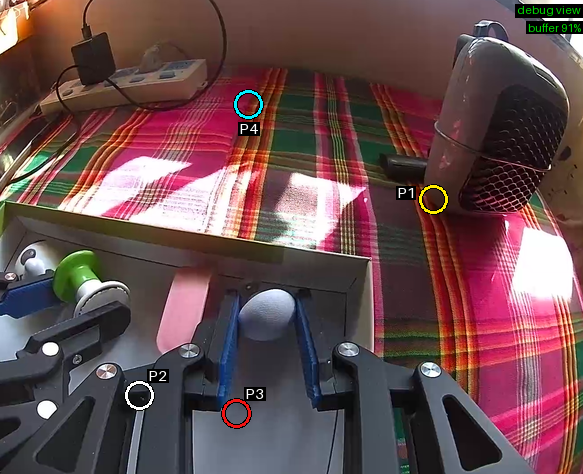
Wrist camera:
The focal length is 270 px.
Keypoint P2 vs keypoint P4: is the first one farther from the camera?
no
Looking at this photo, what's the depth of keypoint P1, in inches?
roughly 7.2 inches
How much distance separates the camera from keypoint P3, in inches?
roughly 4.0 inches
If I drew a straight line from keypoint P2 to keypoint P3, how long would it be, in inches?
roughly 2.2 inches
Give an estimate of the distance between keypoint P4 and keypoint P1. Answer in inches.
roughly 7.7 inches
